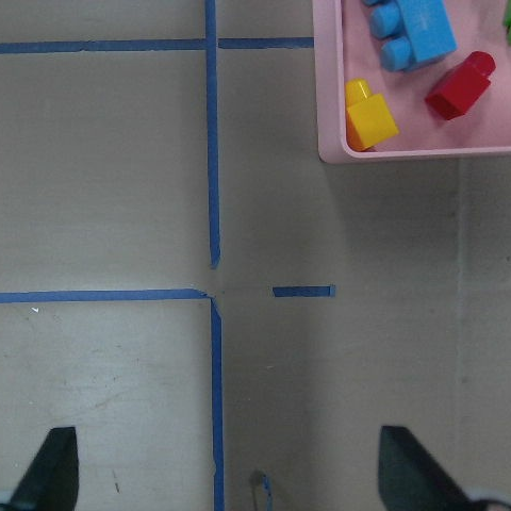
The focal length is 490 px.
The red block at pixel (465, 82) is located 419mm from the end effector's fingertips.
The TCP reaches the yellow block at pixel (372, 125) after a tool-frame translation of 135mm right, 139mm up and 270mm forward.
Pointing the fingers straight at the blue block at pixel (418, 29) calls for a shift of 184mm right and 226mm up.
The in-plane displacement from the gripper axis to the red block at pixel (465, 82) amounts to 227mm right and 181mm up.
